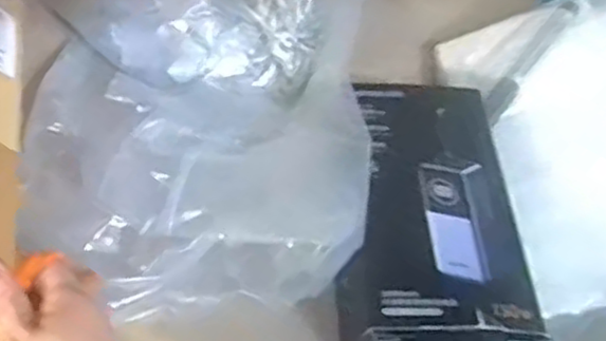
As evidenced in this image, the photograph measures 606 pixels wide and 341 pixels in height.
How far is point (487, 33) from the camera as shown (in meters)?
0.627

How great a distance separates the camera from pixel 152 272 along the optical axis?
0.461 m

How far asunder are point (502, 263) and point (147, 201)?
0.722 ft

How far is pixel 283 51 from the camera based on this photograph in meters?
0.580

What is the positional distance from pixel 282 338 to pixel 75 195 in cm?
16.6

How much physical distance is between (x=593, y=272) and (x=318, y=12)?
0.275m

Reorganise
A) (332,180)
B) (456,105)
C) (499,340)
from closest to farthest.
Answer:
(499,340) → (332,180) → (456,105)

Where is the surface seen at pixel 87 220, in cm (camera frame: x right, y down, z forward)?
(-13.6, 3.2, 45.9)

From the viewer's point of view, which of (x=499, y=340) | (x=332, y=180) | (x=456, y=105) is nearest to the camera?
(x=499, y=340)

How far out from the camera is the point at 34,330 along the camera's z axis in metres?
0.337

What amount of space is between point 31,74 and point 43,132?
8.7cm

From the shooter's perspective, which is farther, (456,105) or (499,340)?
(456,105)

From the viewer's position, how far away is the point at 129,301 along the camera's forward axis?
45.5 cm

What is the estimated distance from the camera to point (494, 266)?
46.4cm

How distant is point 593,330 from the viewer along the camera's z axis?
50.1 centimetres

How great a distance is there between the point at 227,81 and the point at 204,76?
19 millimetres

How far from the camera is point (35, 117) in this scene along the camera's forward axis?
1.679 feet

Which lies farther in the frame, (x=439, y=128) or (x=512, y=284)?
(x=439, y=128)

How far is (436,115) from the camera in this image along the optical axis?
0.524 metres

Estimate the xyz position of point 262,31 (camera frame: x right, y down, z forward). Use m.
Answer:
(-0.031, -0.107, 0.571)

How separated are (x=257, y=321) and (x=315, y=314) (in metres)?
0.039

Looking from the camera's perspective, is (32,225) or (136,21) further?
(136,21)

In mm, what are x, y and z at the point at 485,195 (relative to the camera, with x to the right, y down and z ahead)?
(114, 16, 493)
